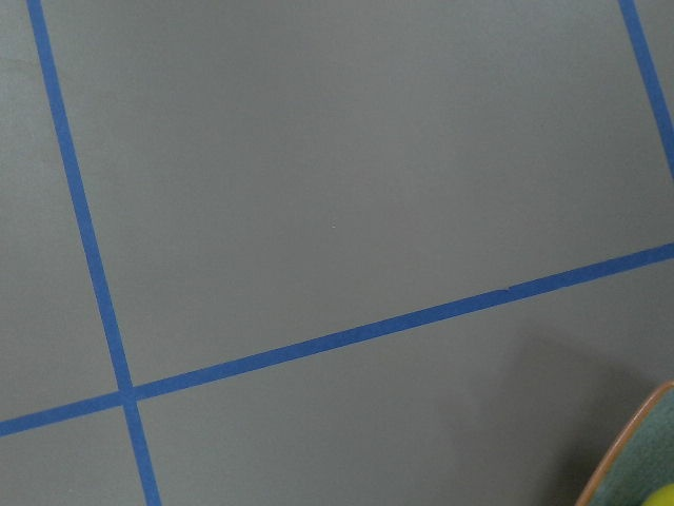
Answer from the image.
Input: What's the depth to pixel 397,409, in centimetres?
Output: ~33.0 cm.
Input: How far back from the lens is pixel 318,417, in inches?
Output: ~13.1 in.
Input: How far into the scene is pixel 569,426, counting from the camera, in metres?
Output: ~0.325 m.
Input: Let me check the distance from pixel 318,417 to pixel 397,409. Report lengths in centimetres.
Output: ~5.4 cm.
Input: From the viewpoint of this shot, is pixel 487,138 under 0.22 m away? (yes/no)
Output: No.
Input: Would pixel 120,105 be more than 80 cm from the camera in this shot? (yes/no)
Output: No.
